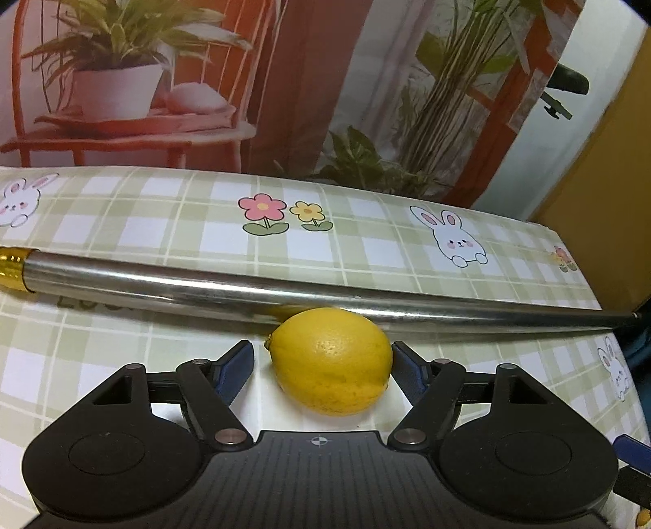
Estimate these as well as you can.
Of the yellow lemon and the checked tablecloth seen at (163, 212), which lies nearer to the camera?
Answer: The yellow lemon
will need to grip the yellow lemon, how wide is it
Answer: ~5.6 centimetres
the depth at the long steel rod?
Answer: ~15.7 centimetres
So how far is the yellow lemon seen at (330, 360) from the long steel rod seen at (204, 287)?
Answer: ~8.0 centimetres
